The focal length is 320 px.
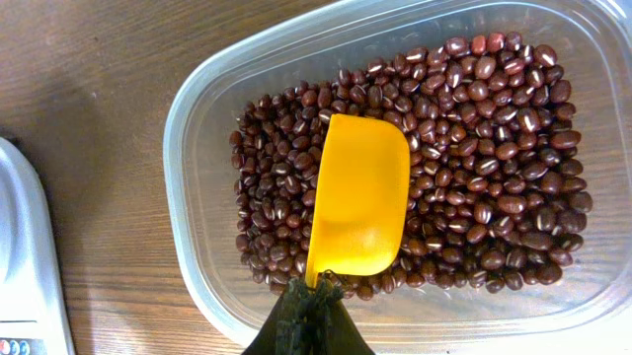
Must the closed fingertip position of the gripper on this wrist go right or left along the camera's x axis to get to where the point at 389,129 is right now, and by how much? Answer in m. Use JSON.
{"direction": "right", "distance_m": 0.028}

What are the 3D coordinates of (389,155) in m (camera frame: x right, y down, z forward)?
(0.027, -0.008, 0.112)

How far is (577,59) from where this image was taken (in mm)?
141

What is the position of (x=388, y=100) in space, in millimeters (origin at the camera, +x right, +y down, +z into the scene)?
(30, -30, 127)

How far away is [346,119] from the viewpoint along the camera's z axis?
0.114 meters

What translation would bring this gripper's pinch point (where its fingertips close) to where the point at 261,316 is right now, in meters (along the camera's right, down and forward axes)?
(-0.033, 0.053, 0.107)

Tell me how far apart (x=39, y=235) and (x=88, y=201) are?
1.77 inches

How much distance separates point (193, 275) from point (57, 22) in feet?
0.880

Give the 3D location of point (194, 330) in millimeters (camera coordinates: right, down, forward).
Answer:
(-83, 107, 222)

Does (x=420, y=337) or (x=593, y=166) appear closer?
(x=593, y=166)

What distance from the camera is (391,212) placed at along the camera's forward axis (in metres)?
0.109

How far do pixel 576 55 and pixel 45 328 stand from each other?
0.381 meters

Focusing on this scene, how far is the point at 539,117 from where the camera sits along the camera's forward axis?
0.110 metres

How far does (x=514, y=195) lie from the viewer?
4.46 inches

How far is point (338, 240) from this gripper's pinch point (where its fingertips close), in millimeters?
19

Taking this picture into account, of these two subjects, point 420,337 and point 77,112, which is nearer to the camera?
point 420,337

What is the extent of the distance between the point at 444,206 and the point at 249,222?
0.084 metres

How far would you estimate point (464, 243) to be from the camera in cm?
12.2

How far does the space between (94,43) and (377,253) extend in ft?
0.889

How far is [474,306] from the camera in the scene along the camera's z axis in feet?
0.526

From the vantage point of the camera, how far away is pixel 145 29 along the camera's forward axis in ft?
0.753

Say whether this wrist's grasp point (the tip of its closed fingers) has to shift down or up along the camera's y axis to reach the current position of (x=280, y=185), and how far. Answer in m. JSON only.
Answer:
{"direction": "up", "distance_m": 0.031}

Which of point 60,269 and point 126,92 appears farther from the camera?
point 60,269

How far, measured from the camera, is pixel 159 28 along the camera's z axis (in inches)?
8.86

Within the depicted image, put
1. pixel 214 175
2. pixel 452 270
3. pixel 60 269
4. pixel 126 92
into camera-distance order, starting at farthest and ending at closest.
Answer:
pixel 60 269
pixel 126 92
pixel 214 175
pixel 452 270

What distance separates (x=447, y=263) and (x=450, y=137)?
49 mm

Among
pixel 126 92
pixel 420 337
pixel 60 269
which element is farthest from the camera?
pixel 60 269
